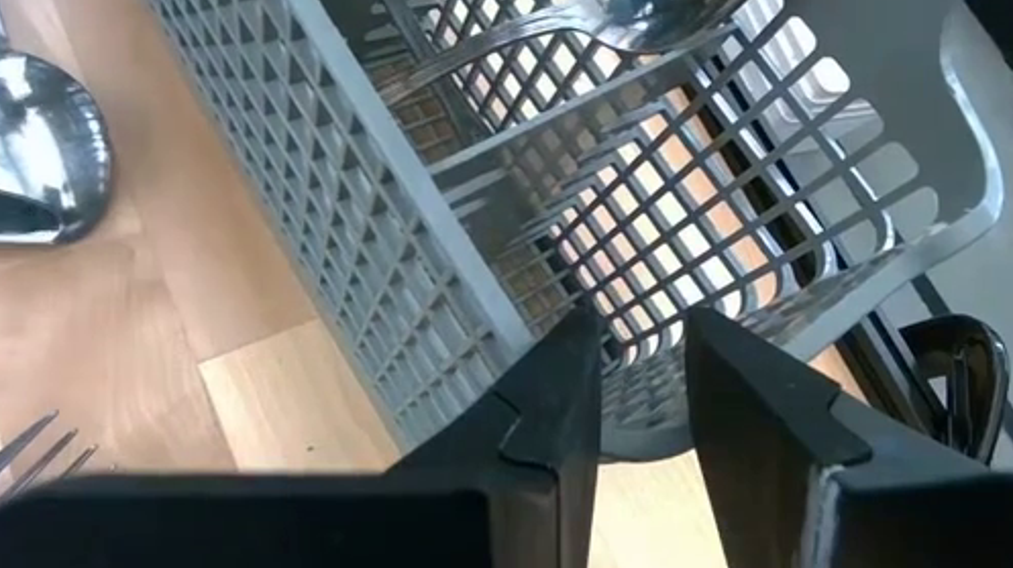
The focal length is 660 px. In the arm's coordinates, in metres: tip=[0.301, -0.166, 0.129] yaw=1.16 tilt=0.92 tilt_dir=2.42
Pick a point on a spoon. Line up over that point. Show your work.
Spoon: pixel (21, 125)
Where the gripper would land: (459, 468)
Gap right in the picture ~ -0.148 m
Gap up in the picture ~ 0.088 m
Picture right, in the arm's axes = (cos(yaw), sin(yaw)) = (cos(1.16), sin(1.16)) = (0.399, 0.917)
Picture up, in the arm's axes = (-sin(yaw), cos(yaw)) = (-0.917, 0.399)
Move = gap right * picture right + gap up * picture up = -0.148 * (0.399, 0.917) + 0.088 * (-0.917, 0.399) = (-0.140, -0.101) m
Target = tip + move = (0.301, -0.166) + (-0.140, -0.101) = (0.161, -0.267) m
Length of the move = sqrt((-0.140)**2 + (-0.101)**2) = 0.173 m
Lined up before moving (within 0.02 m)? 0.173 >= 0.02, so no
